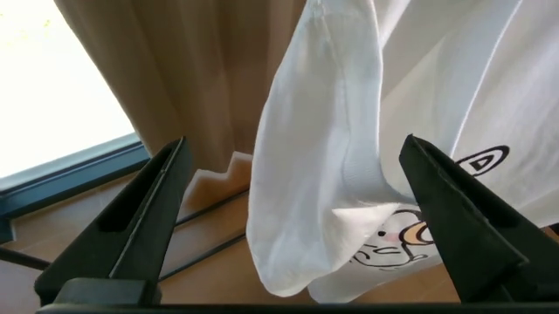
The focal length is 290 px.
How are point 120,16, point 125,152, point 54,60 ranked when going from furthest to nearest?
point 125,152 → point 54,60 → point 120,16

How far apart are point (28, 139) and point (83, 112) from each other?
21.9 centimetres

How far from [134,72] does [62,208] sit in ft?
2.65

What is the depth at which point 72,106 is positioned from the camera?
1.05 m

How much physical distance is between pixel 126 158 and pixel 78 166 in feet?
0.62

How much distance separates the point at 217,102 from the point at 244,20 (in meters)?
0.28

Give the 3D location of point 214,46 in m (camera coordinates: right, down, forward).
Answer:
(-0.168, -0.301, 0.764)

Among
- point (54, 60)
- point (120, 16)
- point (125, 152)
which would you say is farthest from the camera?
point (125, 152)

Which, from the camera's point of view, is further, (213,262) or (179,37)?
(213,262)

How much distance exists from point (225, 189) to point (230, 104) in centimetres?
40.3

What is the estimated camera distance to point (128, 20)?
0.61 m

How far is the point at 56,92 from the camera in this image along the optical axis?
982 millimetres

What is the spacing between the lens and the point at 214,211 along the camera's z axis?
3.828 ft

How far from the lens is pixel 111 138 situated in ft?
4.09

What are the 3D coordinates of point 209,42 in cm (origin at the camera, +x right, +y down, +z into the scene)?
(-17.5, -30.1, 73.5)

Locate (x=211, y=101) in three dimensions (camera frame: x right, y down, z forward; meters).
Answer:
(-0.200, -0.175, 0.874)

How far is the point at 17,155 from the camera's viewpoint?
109.2 cm

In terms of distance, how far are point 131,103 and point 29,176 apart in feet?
2.55

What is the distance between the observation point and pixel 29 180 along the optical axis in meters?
1.14

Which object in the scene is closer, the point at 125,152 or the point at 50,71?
the point at 50,71

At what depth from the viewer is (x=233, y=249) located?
108.9 centimetres

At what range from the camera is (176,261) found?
3.462 ft

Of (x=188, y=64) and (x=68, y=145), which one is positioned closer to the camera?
(x=188, y=64)
